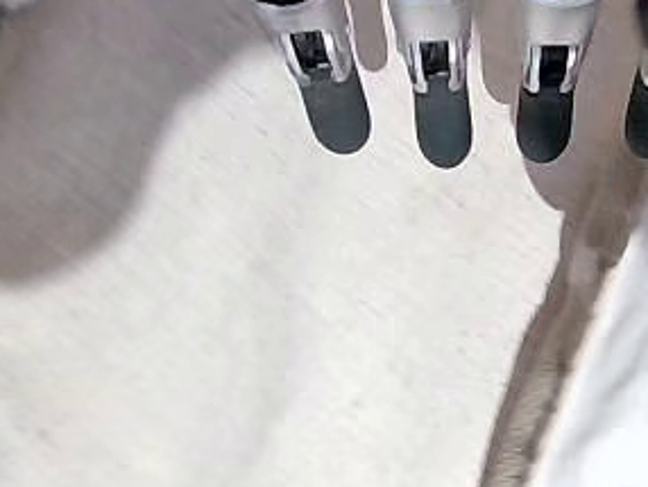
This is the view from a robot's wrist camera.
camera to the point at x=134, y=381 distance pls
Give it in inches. 12.4 in
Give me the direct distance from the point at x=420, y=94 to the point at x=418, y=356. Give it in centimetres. 9.5 cm
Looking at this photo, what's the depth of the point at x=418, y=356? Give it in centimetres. 24.8 cm
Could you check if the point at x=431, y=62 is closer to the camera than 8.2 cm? no
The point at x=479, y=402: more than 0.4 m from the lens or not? no
